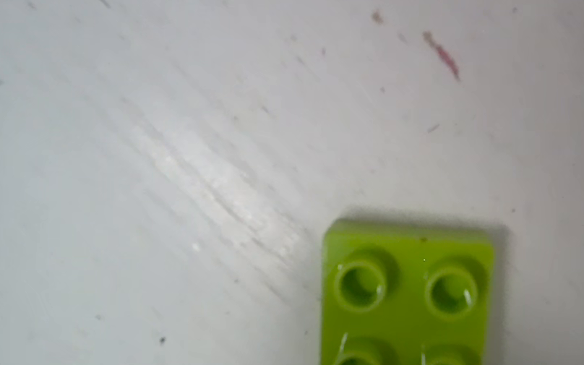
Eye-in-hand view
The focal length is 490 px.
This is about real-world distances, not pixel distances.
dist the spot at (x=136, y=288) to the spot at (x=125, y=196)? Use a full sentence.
distance from the spot at (x=136, y=288) to the spot at (x=125, y=196) is roughly 18 millimeters
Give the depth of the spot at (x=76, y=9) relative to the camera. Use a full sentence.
The estimated depth of the spot at (x=76, y=9) from the camera is 103 millimeters.
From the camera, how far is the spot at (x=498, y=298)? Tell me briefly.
The depth of the spot at (x=498, y=298) is 92 millimeters.
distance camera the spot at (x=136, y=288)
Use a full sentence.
The photo places the spot at (x=136, y=288) at a depth of 109 millimeters.
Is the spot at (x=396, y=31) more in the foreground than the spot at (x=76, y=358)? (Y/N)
Y
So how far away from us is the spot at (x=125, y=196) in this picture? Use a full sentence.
From the viewpoint of this photo, the spot at (x=125, y=196) is 107 millimeters away.
